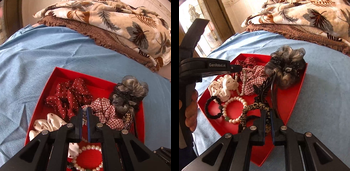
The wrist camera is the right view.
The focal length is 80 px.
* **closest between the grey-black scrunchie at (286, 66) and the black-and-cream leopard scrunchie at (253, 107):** black-and-cream leopard scrunchie
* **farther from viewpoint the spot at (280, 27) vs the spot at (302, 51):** spot at (280, 27)
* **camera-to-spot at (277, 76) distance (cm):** 16.2
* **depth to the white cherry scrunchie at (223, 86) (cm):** 18.5
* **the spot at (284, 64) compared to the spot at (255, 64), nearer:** spot at (284, 64)
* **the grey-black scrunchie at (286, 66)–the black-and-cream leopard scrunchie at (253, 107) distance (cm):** 11.4
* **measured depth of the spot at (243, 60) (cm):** 29.0
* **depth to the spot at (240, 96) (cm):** 19.4
